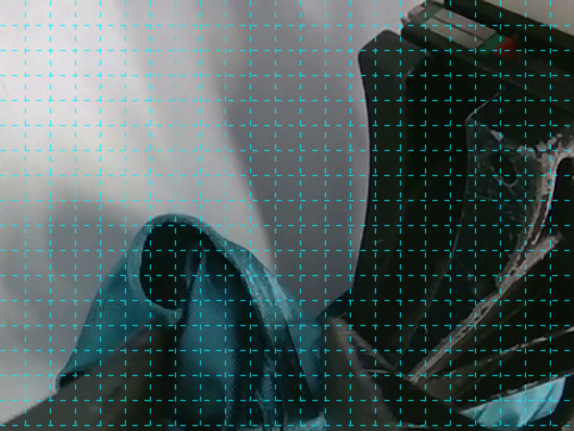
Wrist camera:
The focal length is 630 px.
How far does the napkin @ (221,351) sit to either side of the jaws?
5 mm to the left

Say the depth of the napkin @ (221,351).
139 mm

